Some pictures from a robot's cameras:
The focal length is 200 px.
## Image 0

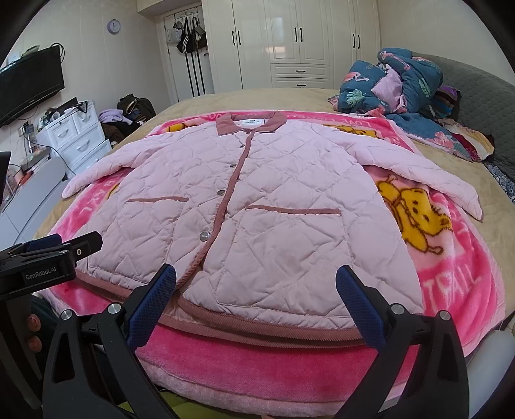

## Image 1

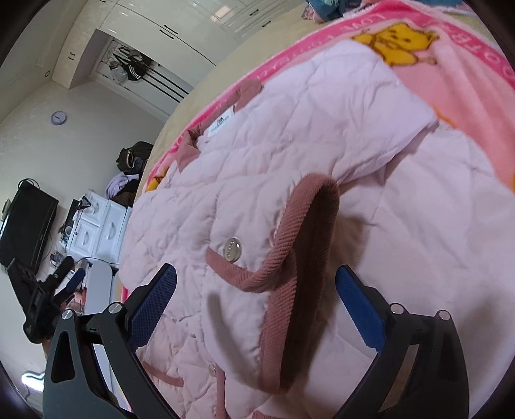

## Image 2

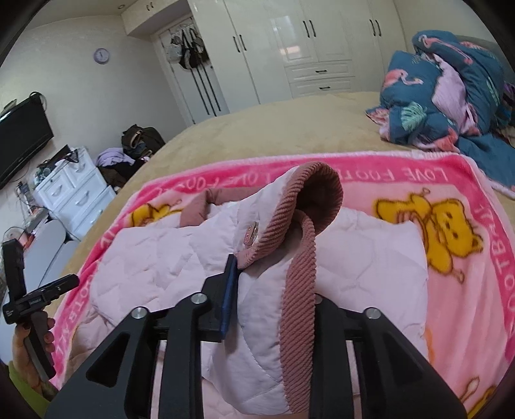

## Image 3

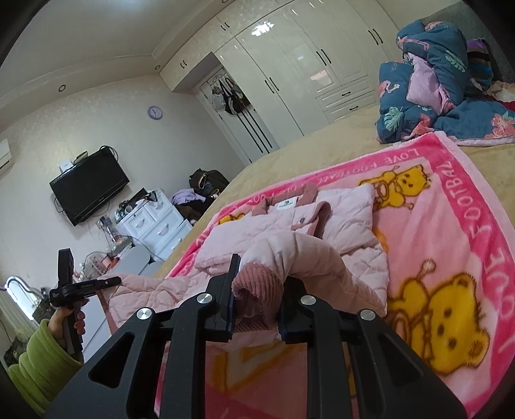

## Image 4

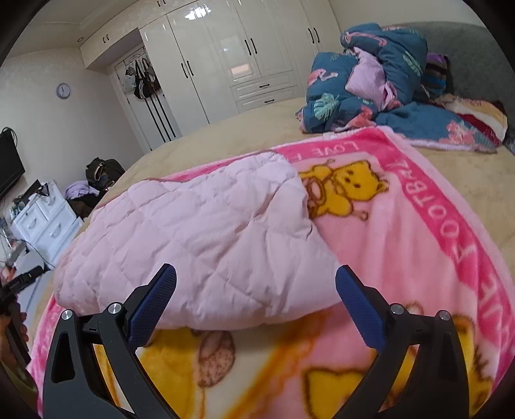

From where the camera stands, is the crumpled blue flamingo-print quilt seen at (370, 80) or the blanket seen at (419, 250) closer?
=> Between the crumpled blue flamingo-print quilt seen at (370, 80) and the blanket seen at (419, 250), the lens is nearest to the blanket.
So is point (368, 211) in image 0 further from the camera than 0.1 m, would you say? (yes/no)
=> yes
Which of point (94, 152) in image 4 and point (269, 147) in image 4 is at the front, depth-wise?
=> Of point (269, 147) in image 4 and point (94, 152) in image 4, the one nearer the lens is point (269, 147) in image 4.
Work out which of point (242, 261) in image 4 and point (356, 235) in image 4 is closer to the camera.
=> In the comparison between point (242, 261) in image 4 and point (356, 235) in image 4, the closer to the camera is point (242, 261) in image 4.
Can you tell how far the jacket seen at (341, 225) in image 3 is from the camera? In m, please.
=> The camera depth at the jacket seen at (341, 225) in image 3 is 0.363 m.
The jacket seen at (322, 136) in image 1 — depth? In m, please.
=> The jacket seen at (322, 136) in image 1 sits 0.144 m from the camera.
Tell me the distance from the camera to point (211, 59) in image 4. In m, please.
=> The camera sees point (211, 59) in image 4 at a depth of 1.786 m.
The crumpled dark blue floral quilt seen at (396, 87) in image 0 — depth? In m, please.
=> The camera is separated from the crumpled dark blue floral quilt seen at (396, 87) in image 0 by 0.691 m.
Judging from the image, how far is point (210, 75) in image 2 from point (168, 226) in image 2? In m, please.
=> In the real scene, point (210, 75) in image 2 and point (168, 226) in image 2 are separated by 2.971 m, point to point.
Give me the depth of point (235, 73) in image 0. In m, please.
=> The camera's distance to point (235, 73) in image 0 comes out to 2.182 m.
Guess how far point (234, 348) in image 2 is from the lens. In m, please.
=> The depth of point (234, 348) in image 2 is 0.077 m.
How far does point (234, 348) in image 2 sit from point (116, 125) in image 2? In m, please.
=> The segment joining point (116, 125) in image 2 and point (234, 348) in image 2 has a length of 2.460 m.
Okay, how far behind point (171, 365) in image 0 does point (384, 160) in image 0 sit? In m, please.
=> The extra depth of point (384, 160) in image 0 over point (171, 365) in image 0 is 0.215 m.
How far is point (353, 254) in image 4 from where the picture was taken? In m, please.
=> Measured from the camera, point (353, 254) in image 4 is 0.230 m away.
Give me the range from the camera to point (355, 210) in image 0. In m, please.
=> The distance between the lens and point (355, 210) in image 0 is 0.274 m.
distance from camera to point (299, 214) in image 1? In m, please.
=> Relative to the camera, point (299, 214) in image 1 sits at a depth of 0.089 m.
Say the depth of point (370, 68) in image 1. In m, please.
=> Relative to the camera, point (370, 68) in image 1 sits at a depth of 0.128 m.
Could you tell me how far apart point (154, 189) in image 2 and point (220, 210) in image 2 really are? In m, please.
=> Point (154, 189) in image 2 and point (220, 210) in image 2 sit about 0.341 m from each other.
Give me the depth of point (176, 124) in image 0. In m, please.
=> Measured from the camera, point (176, 124) in image 0 is 0.699 m away.
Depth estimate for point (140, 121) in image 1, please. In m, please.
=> The camera depth at point (140, 121) in image 1 is 2.457 m.
